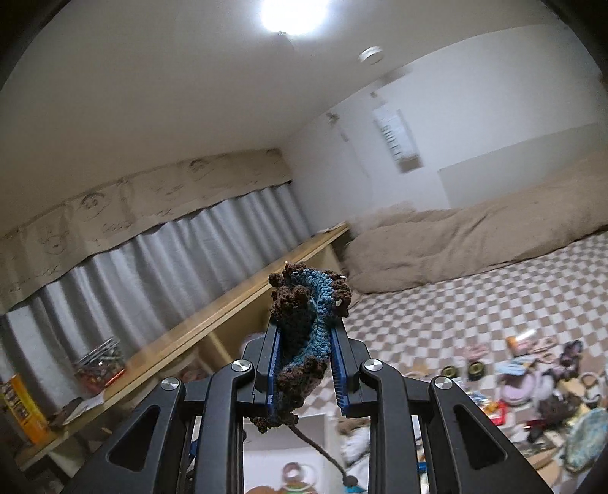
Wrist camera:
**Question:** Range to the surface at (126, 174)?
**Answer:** About 71.6 cm.

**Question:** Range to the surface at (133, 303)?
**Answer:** About 71.3 cm.

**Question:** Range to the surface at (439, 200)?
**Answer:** About 101.8 cm.

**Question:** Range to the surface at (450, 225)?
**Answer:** About 85.0 cm.

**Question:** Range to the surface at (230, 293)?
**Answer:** About 85.8 cm.

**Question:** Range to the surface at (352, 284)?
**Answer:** About 109.2 cm.

